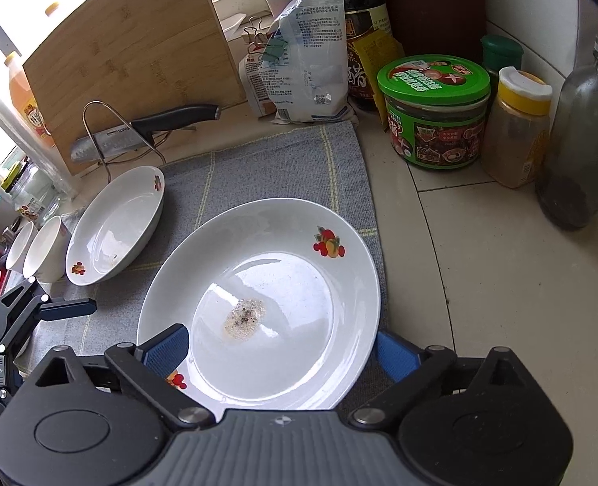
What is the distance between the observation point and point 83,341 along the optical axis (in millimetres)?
259

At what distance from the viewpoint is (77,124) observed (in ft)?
1.129

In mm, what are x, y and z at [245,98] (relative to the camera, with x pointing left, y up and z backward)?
(63, 175, -326)

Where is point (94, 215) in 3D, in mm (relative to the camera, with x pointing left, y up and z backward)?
(291, 44, -354)

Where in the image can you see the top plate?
(260, 290)

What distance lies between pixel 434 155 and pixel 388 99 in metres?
0.061

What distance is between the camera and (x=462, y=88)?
18.1 cm

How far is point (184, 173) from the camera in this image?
1.179 feet

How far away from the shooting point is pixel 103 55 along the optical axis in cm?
27.9

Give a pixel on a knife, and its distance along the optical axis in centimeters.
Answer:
(149, 129), 33.3 centimeters

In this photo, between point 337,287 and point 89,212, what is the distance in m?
0.372

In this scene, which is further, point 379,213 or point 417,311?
point 379,213

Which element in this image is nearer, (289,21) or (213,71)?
(289,21)

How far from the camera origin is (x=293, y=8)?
0.229 meters

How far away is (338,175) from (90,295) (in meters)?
0.317

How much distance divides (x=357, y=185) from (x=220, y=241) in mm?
126

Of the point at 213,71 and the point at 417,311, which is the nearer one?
the point at 417,311

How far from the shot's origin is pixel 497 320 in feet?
0.538

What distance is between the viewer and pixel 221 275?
22.9 centimetres
